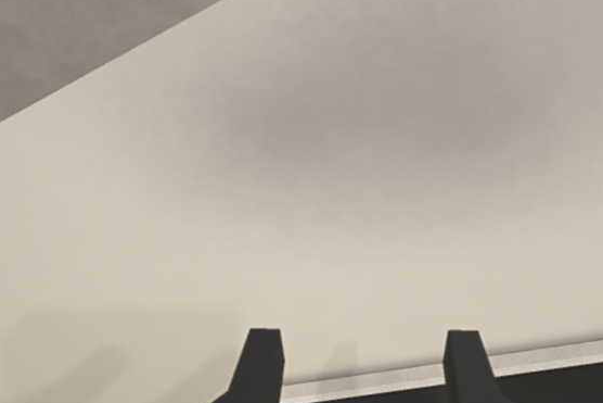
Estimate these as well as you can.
Q1. aim check on the phone, tolerance 40 mm
Return a boolean.
A1. False

Q2. Straight-line distance, gripper fingertips to the spot at pixel <56, 172>? (Unit: millimetres)
A2. 91 mm away.

Q3. To grab the spot at pixel <577, 331>, do I steer left or right?
A3. I'd say right.

Q4. How far must I push the gripper forward so the fingertips line up with the phone? (Unit: millimetres)
A4. Close to 33 mm.

